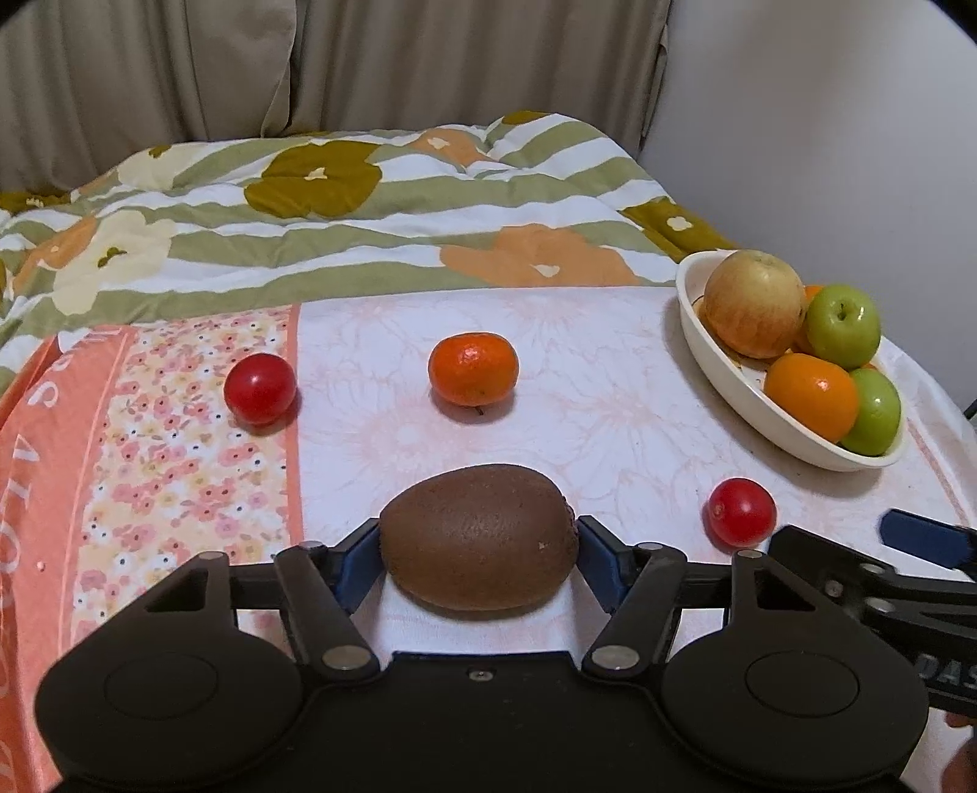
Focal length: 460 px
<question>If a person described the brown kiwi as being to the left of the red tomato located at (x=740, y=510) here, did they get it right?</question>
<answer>yes</answer>
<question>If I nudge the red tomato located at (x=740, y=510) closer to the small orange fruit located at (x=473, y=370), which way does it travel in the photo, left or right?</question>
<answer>left</answer>
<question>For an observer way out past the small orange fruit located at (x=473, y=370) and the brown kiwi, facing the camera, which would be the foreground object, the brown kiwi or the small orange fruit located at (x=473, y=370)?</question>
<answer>the small orange fruit</answer>
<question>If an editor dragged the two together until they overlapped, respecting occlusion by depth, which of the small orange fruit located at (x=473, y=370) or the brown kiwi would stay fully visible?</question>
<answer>the brown kiwi</answer>
